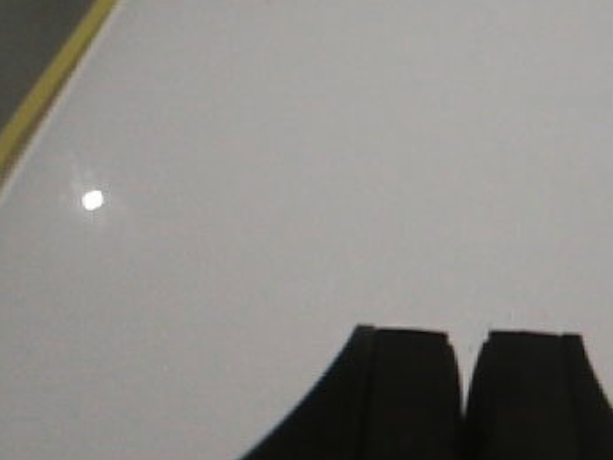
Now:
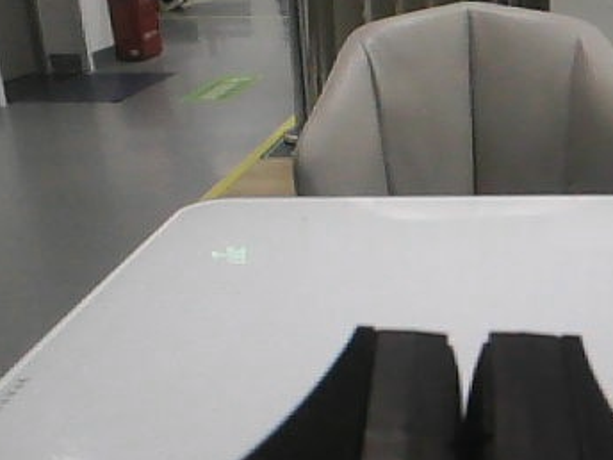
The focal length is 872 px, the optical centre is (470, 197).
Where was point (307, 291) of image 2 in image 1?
[281, 109]
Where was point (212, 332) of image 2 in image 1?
[181, 178]
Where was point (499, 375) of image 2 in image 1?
on the gripper
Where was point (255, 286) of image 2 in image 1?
[222, 105]
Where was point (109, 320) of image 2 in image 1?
[64, 168]
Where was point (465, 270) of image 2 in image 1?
[458, 63]
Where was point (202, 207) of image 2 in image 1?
out of view
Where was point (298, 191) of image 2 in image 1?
out of view
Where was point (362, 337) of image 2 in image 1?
on the gripper
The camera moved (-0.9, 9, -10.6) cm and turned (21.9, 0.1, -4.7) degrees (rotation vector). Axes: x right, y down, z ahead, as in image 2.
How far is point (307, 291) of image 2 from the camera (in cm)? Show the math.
Match in image 1: (281, 109)
Lens distortion: small
Without the rotation = (281, 109) rotated by (-21.9, -0.1, 4.7) degrees = (267, 433)
Parallax in y = 433 − 291 = 142 px
Pixels from centre = 433 − 197 = 236 px
Depth = (focal length × move down − pixels from centre × move ahead) / parallax = (872 × 9 − 236 × (-10.6)) / 142 = (7848 − (-2501.6)) / 142 = 10349.6 / 142 = 72.9 cm
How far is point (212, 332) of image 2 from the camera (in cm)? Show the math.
Match in image 1: (181, 178)
Lens distortion: small
Without the rotation = (181, 178) rotated by (-21.9, -0.1, 4.7) degrees = (149, 499)
Parallax in y = 499 − 332 = 167 px
Pixels from centre = 499 − 197 = 302 px
Depth = (focal length × move down − pixels from centre × move ahead) / parallax = (872 × 9 − 302 × (-10.6)) / 167 = (7848 − (-3201.2)) / 167 = 11049.2 / 167 = 66.2 cm
